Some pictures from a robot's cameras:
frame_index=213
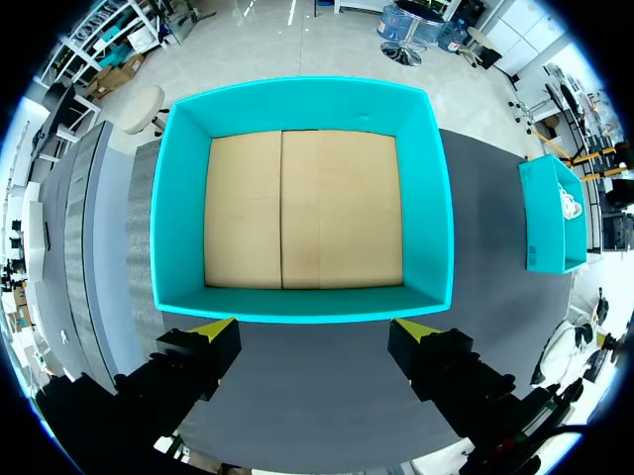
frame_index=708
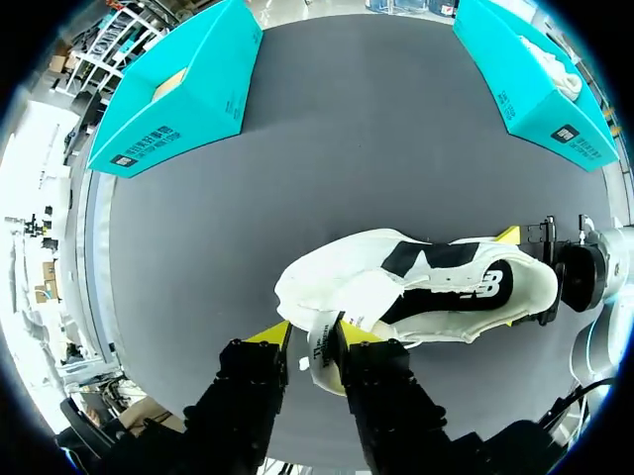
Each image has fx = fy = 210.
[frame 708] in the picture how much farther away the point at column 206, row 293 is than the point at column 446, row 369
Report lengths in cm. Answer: 7.5
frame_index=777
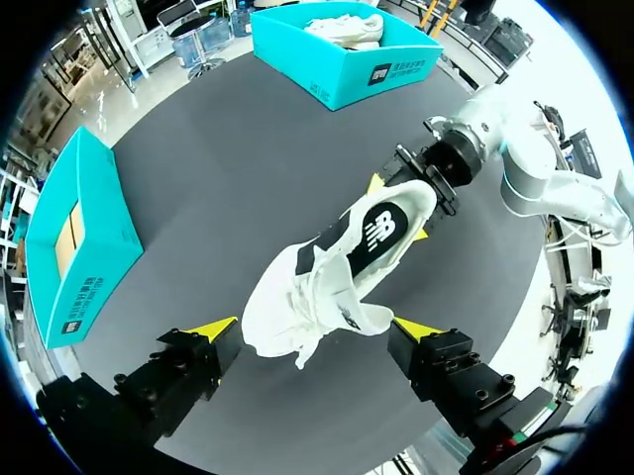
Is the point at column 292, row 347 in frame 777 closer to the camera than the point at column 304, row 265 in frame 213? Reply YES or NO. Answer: YES
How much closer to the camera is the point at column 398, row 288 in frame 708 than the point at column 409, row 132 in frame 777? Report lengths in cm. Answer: 20.5
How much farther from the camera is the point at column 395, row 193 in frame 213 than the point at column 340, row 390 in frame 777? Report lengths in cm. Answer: 7.4
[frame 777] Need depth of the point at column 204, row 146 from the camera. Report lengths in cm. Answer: 30.6
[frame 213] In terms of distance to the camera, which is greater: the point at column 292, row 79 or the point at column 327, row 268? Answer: point at column 327, row 268
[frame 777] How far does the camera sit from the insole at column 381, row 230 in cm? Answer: 27.3
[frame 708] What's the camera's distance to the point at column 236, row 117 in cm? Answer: 25.2
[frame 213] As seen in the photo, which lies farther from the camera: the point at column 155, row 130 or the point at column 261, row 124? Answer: point at column 155, row 130
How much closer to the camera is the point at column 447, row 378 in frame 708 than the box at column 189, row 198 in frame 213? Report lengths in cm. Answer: 8.2
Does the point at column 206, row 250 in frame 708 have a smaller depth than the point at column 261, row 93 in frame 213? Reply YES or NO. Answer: NO
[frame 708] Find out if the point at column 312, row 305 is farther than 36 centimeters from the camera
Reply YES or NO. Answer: NO
